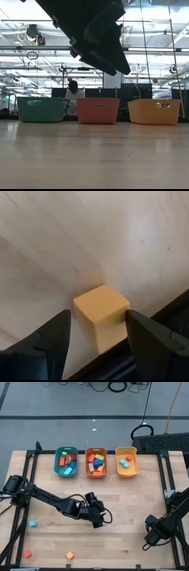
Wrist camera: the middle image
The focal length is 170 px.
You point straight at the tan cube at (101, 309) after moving 0.1 cm right and 0.4 cm up.
